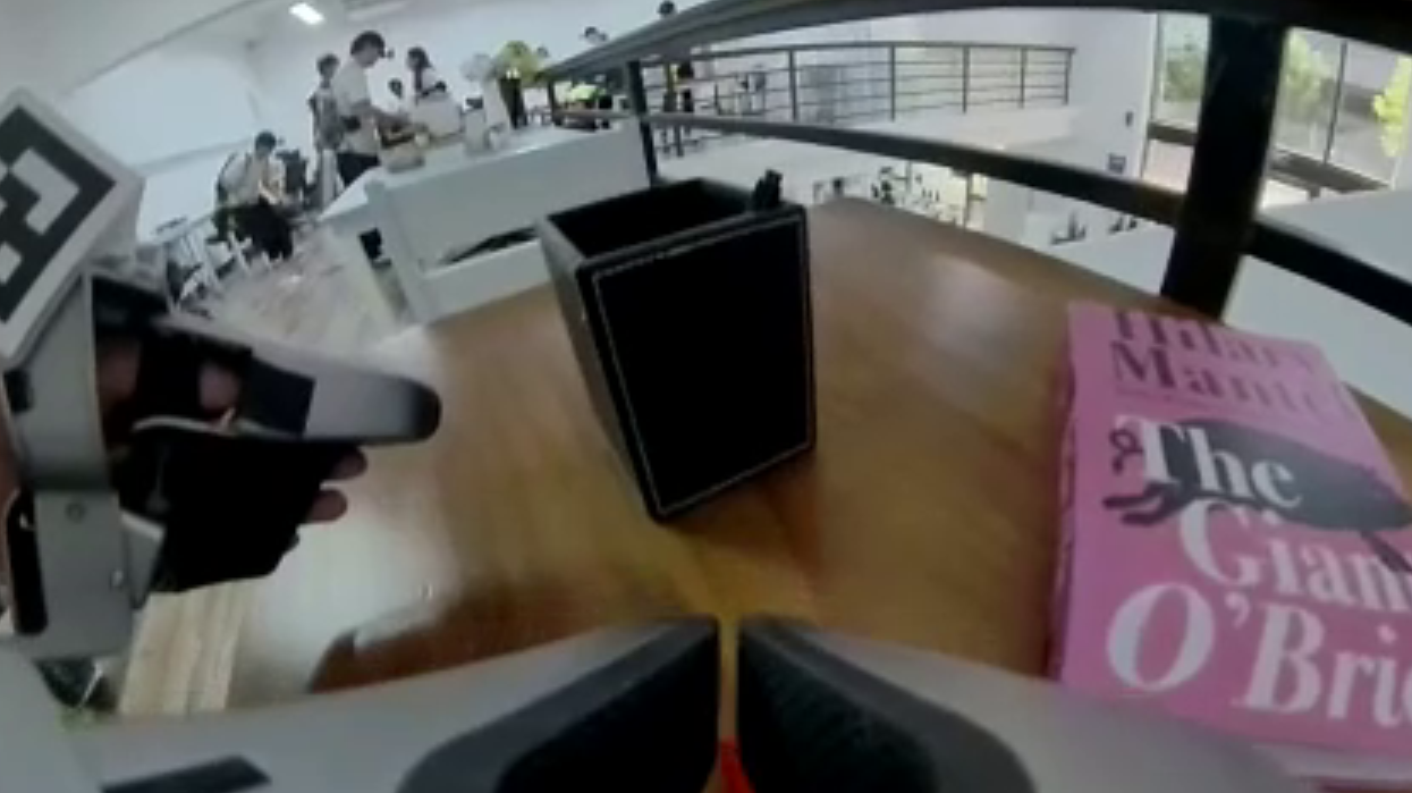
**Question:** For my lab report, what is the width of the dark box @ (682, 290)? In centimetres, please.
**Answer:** 8.8

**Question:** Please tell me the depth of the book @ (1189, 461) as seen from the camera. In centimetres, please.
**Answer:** 15.7

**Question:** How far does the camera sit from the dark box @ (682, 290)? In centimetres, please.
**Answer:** 17.1

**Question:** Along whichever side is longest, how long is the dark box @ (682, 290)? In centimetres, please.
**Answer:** 14.1

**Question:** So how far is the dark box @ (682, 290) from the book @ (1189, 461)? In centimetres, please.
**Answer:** 20.5

